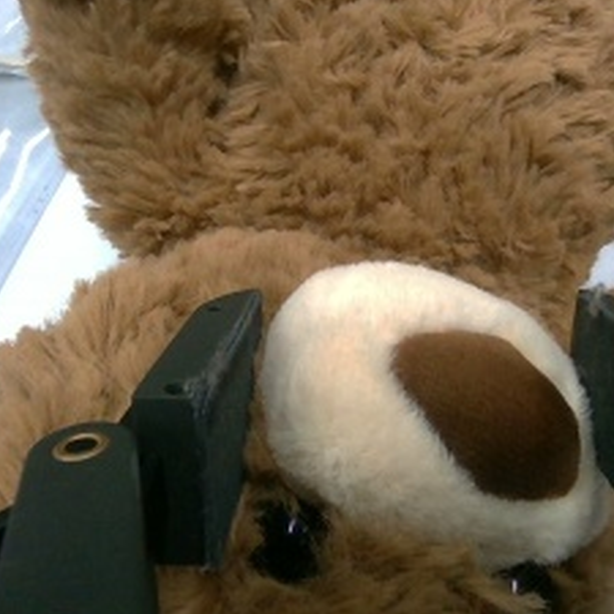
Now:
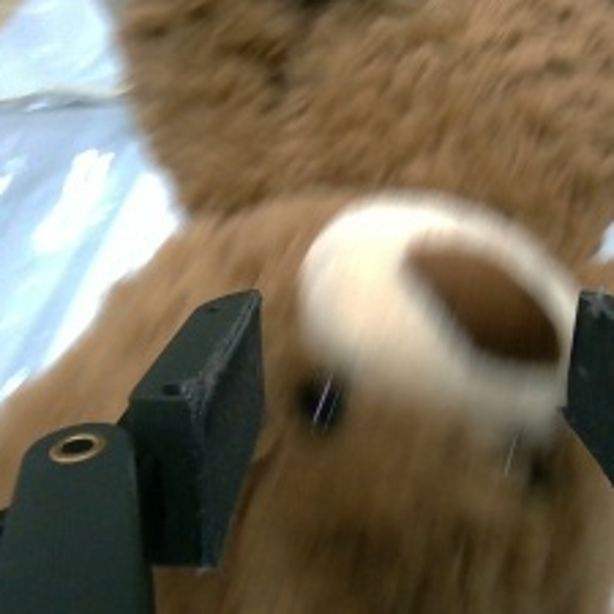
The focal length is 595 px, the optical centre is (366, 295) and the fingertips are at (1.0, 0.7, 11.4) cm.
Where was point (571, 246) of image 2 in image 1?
[569, 289]
